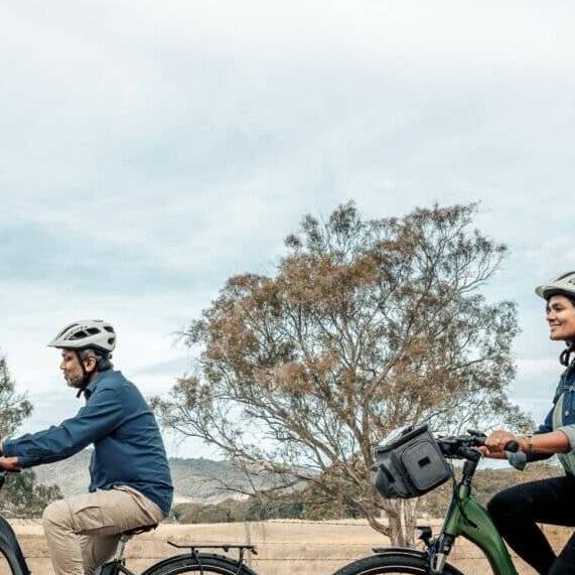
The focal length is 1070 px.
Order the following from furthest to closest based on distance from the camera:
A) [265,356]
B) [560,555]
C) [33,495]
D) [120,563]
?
[33,495] > [265,356] > [120,563] > [560,555]

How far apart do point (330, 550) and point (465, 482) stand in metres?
27.0

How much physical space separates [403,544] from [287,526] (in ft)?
32.5

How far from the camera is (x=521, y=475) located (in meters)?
32.0

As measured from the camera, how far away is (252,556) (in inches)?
219

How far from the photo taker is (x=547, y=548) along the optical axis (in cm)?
458

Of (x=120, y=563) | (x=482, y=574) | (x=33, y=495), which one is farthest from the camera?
(x=33, y=495)

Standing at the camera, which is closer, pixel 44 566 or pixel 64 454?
pixel 64 454

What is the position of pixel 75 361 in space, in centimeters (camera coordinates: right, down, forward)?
(-108, 37, 535)

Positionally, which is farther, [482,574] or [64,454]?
[482,574]

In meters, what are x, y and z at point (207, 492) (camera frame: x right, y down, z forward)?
(-2.32, 6.00, 30.84)

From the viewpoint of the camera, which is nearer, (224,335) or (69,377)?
(69,377)

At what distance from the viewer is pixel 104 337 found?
5393mm

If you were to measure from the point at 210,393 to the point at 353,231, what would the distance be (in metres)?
6.57

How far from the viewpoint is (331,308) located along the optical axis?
3151 cm

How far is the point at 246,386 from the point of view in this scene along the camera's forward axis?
31.2m

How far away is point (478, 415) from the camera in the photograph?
31.2 meters

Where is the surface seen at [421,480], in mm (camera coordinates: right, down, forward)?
(531, 767, 4229)

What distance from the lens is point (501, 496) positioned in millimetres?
4502

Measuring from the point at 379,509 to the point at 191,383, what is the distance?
21.6 ft

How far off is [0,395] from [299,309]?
46.3 ft

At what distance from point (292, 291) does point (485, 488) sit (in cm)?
927

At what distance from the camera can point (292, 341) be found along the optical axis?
3134 centimetres
